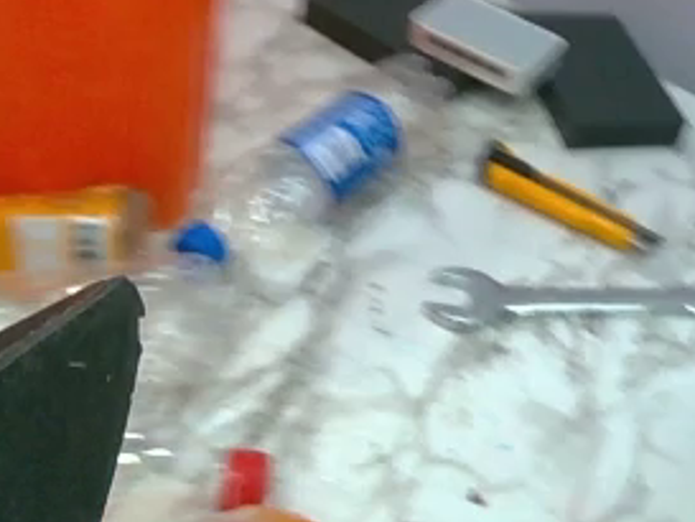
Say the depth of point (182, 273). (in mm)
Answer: ~598 millimetres
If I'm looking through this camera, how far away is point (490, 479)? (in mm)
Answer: ~540 millimetres
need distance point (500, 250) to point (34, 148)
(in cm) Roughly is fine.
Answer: ~29 centimetres
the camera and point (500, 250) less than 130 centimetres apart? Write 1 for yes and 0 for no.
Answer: 1
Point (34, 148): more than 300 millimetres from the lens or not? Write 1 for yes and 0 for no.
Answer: 1
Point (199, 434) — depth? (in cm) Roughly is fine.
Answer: ~54 centimetres
